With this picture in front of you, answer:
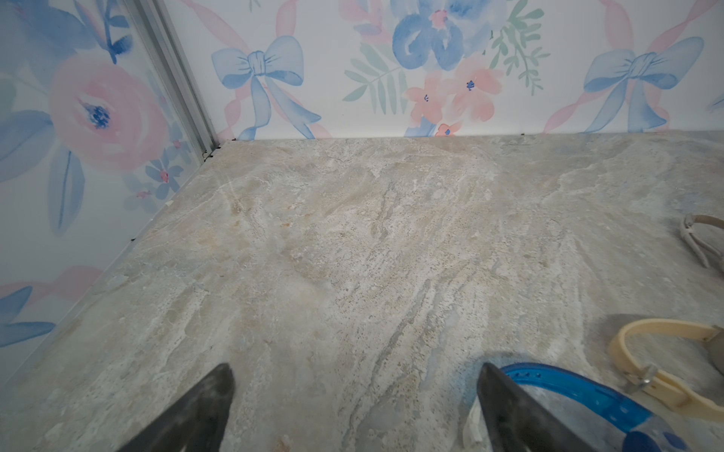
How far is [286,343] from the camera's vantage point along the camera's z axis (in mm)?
186

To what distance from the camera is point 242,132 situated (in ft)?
1.506

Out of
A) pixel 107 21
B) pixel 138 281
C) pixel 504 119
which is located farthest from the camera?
pixel 504 119

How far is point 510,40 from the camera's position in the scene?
1.185 ft

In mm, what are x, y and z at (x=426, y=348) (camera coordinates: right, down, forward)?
(49, 78, 178)

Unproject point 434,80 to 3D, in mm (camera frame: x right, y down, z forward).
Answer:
(121, -220, 394)

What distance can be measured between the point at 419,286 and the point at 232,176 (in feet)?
0.947

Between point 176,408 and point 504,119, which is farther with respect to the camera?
point 504,119

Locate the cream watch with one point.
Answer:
(666, 368)

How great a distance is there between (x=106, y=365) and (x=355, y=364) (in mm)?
180

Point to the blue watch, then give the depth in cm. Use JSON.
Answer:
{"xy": [568, 387], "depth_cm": 13.8}

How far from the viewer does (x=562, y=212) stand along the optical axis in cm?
26.7

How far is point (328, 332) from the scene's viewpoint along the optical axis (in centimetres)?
19.0

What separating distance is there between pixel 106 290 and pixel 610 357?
400 mm

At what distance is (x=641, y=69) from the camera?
1.227ft

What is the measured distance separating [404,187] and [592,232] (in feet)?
0.625

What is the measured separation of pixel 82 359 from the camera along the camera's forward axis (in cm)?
18.6

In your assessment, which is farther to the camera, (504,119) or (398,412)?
(504,119)

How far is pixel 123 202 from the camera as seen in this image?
0.332 meters
